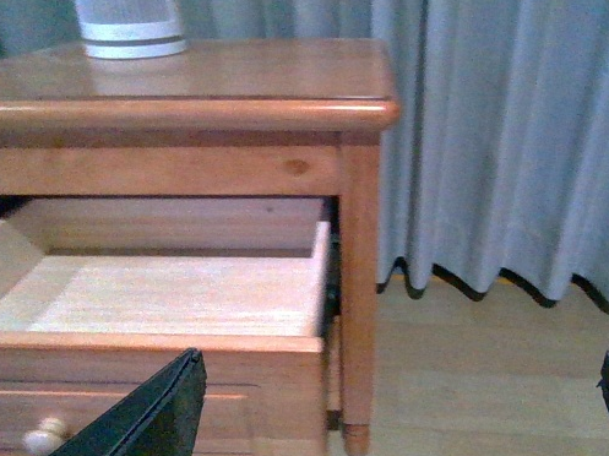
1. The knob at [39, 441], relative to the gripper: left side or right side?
left
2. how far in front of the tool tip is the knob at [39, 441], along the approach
approximately 16.9 cm
